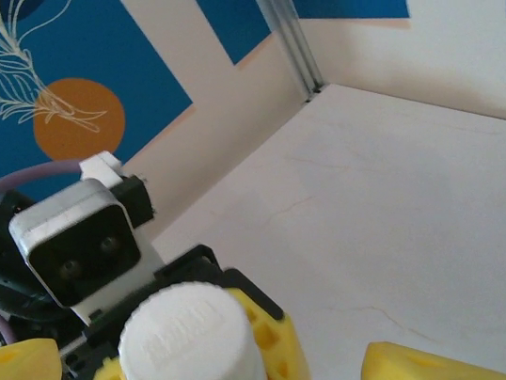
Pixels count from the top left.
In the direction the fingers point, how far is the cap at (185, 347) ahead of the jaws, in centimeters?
0.9 cm
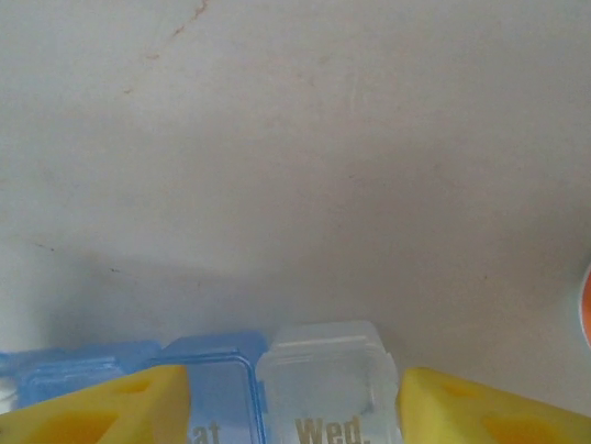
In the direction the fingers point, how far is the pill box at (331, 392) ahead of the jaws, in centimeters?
1.1 cm
